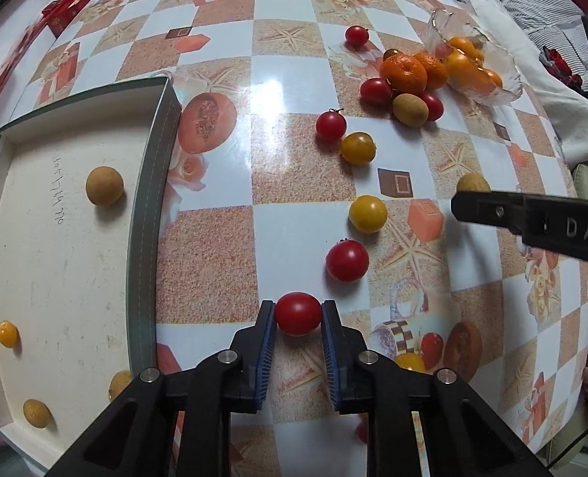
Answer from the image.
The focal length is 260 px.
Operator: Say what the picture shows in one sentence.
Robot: The picture shows dark grippers handling small fruits on a checkered tabletop beside a pale tray.
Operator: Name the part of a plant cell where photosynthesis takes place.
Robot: The chloroplast
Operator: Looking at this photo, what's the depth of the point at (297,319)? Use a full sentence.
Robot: The distance between the camera and the point at (297,319) comes out to 108 millimetres.
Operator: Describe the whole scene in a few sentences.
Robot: A black gripper holds a small round red fruit above a table with a checkered, patterned cover. Other small red, yellow and brown items are scattered across the table, with a clear bowl of orange and yellow fruit near the back. A pale tray with a grey rim sits on the left with a few small items inside, and another dark gripper reaches in from the right.
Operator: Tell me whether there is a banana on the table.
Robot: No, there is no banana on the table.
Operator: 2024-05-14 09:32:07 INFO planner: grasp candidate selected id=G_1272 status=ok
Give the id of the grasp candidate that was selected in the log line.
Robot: G_1272
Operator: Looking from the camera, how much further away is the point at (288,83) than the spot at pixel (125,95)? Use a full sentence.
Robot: The depth offset of the point at (288,83) relative to the spot at pixel (125,95) is 40 millimetres.
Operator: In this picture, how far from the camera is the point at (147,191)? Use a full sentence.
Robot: The range from the camera to the point at (147,191) is 116 millimetres.
